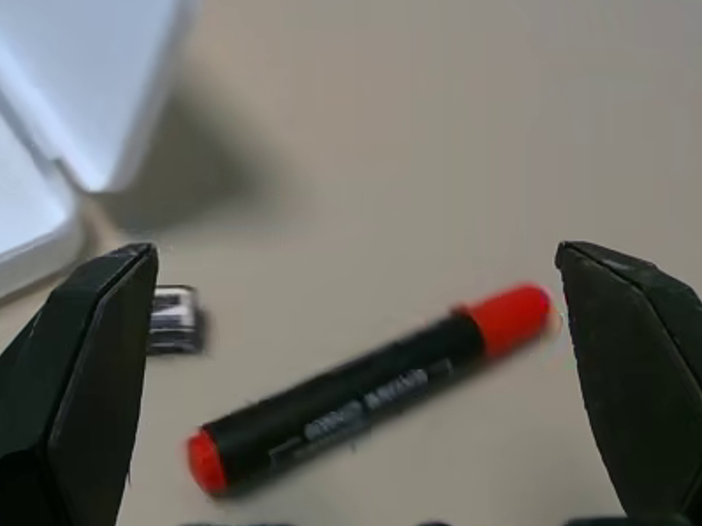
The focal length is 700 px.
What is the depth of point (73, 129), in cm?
23.5
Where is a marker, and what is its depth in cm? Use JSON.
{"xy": [270, 435], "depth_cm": 17.4}
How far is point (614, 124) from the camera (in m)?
0.306
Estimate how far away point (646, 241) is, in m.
0.260
